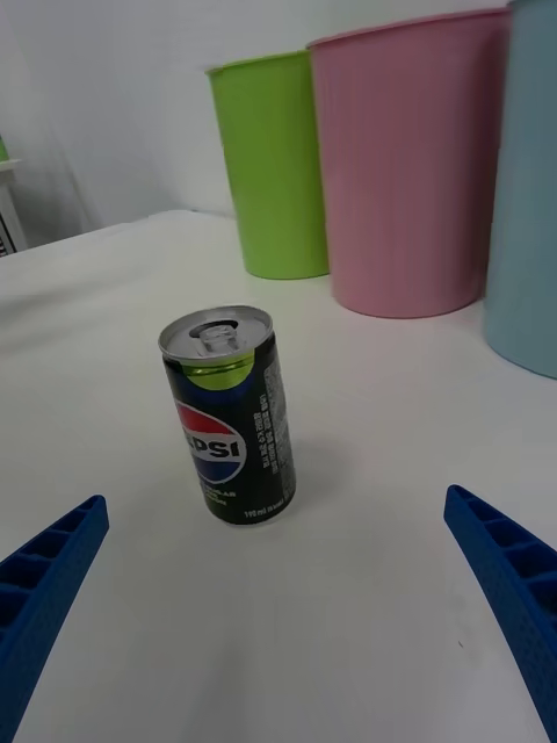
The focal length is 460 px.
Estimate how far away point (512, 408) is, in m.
0.29
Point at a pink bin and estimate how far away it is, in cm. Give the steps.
Position in the image: (409, 143)
Opposite edges: (409, 23), (436, 314)
Span in the image = sqrt((436 - 409)^2 + (314 - 23)^2) = 292 px
Real span ≈ 21.8 cm
Depth = focal length * real span / span in the image = 460 * 21.8 / 292 = 34.3 cm
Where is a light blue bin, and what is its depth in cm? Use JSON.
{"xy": [521, 305], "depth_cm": 31.0}
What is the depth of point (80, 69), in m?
1.05
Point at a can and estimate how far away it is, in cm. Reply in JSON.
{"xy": [226, 388], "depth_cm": 19.4}
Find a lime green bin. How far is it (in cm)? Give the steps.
Position in the image: (267, 128)
Opposite edges: (257, 59), (292, 277)
Span in the image = sqrt((292 - 257)^2 + (277 - 59)^2) = 221 px
Real span ≈ 21.5 cm
Depth = focal length * real span / span in the image = 460 * 21.5 / 221 = 44.8 cm
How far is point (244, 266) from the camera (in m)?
0.59
